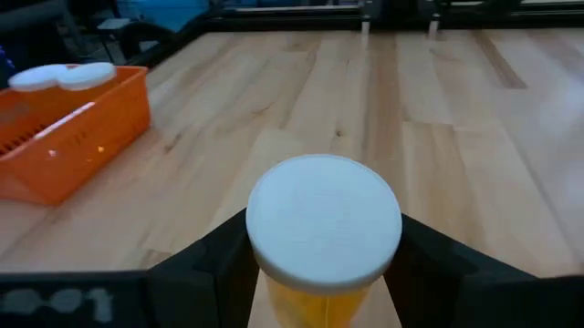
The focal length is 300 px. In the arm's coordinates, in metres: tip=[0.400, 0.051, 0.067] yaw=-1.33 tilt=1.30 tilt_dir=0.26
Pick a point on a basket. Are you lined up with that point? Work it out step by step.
Basket: pixel (63, 137)
Where the gripper would land, going straight down: (321, 219)
Offset right in the picture ~ -0.184 m
Offset up in the picture ~ 0.111 m
Picture right, in the arm's axes = (cos(yaw), sin(yaw)) = (cos(-1.33), sin(-1.33)) = (0.238, -0.971)
Picture up, in the arm's axes = (-sin(yaw), cos(yaw)) = (0.971, 0.238)
Move = offset right * picture right + offset up * picture up = -0.184 * (0.238, -0.971) + 0.111 * (0.971, 0.238) = (0.064, 0.205) m
Goal = tip + move = (0.400, 0.051) + (0.064, 0.205) = (0.464, 0.256) m
Distance to move = sqrt(0.064**2 + 0.205**2) = 0.215 m
Lined up (within 0.02 m)? 0.215 >= 0.02, so no
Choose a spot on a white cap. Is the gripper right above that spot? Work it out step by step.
White cap: pixel (325, 227)
Where the gripper would land, going straight down: (321, 219)
Offset right in the picture ~ 0.000 m
Offset up in the picture ~ -0.025 m
Picture right, in the arm's axes = (cos(yaw), sin(yaw)) = (cos(-1.33), sin(-1.33)) = (0.238, -0.971)
Picture up, in the arm's axes = (-sin(yaw), cos(yaw)) = (0.971, 0.238)
Move = offset right * picture right + offset up * picture up = 0.000 * (0.238, -0.971) + (-0.025) * (0.971, 0.238) = (-0.024, -0.006) m
Goal = tip + move = (0.400, 0.051) + (-0.024, -0.006) = (0.376, 0.045) m
Distance to move = sqrt((-0.024)**2 + (-0.006)**2) = 0.025 m
Lined up (within 0.02 m)? 0.025 >= 0.02, so no
